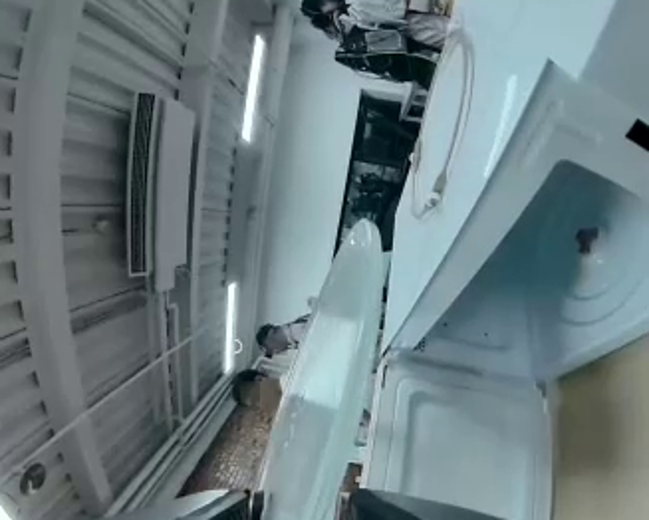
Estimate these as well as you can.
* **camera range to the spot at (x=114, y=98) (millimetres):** 1988
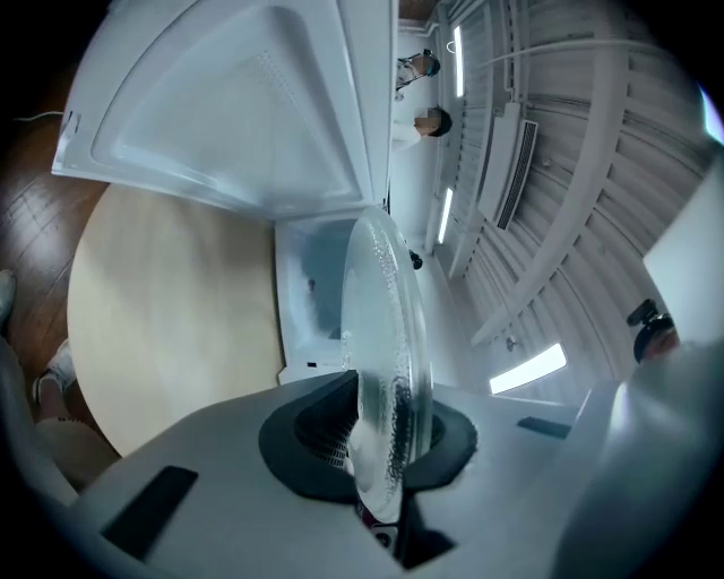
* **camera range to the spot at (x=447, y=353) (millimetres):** 2789
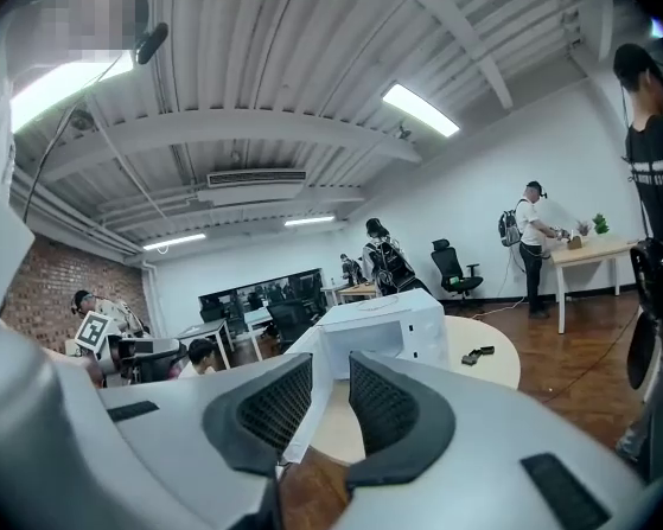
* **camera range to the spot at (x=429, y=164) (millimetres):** 2647
